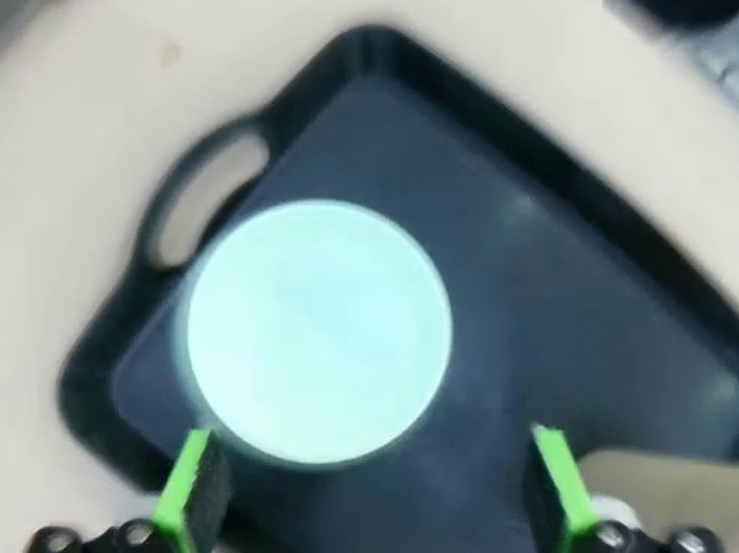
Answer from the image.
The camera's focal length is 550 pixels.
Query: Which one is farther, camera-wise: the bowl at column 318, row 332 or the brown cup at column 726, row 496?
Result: The bowl.
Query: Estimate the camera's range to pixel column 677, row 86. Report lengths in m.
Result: About 0.346 meters.
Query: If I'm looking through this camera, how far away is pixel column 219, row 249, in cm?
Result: About 22.9 centimeters.
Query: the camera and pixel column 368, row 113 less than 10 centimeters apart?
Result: No.
